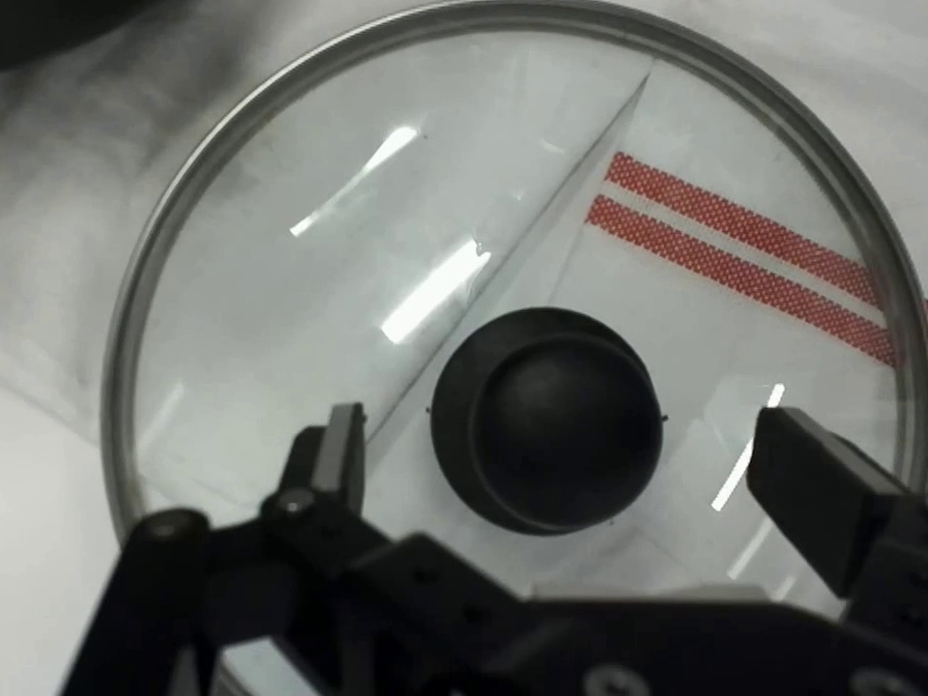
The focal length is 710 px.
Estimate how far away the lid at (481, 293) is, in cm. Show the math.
True span ≈ 24.6 cm
Edges: (127, 277), (923, 315)
Apparent span = sqrt((923 - 127)^2 + (315 - 277)^2) = 797 px
Depth = focal length * true span / apparent span = 710 * 24.6 / 797 = 21.9 cm
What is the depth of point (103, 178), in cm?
21.8
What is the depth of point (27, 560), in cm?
21.9
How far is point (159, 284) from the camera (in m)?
0.219
